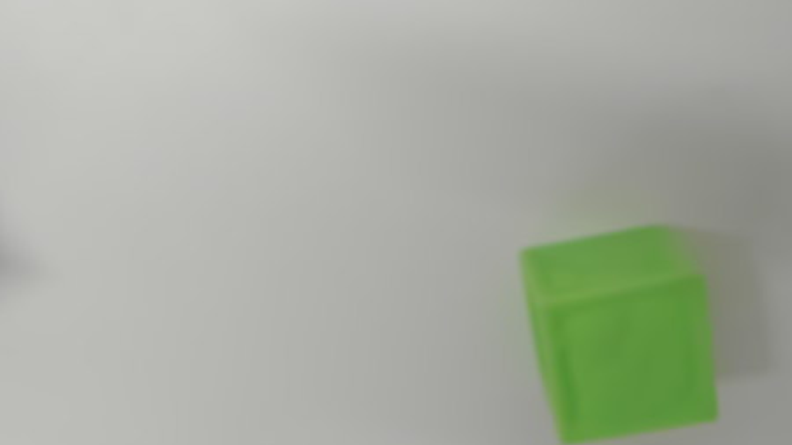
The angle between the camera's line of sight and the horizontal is 75 degrees.
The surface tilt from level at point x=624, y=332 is 3 degrees.
